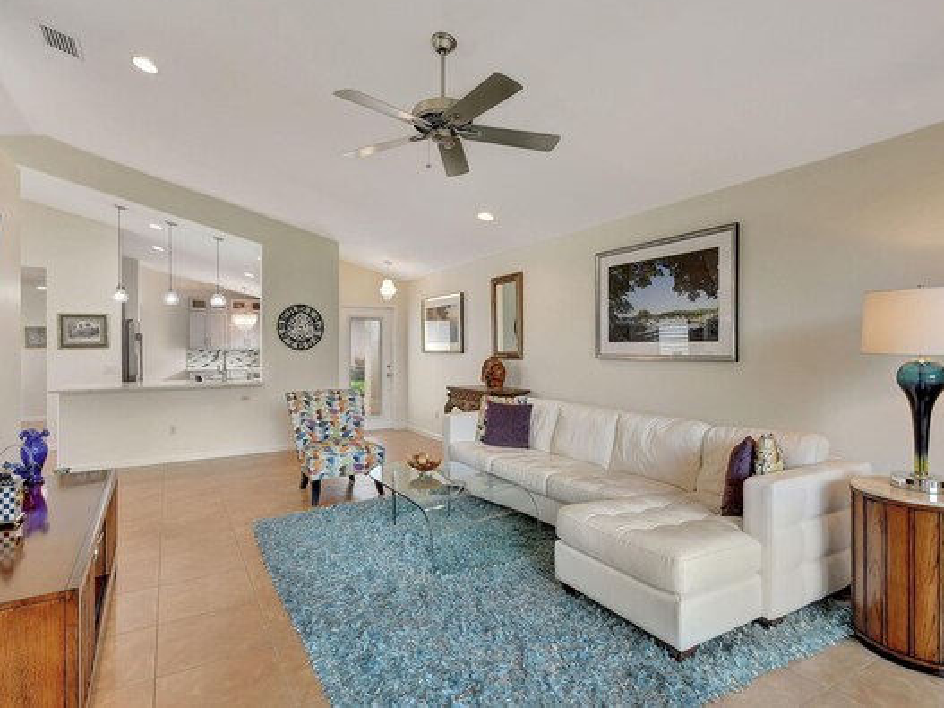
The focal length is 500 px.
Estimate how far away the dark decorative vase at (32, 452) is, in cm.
272.1
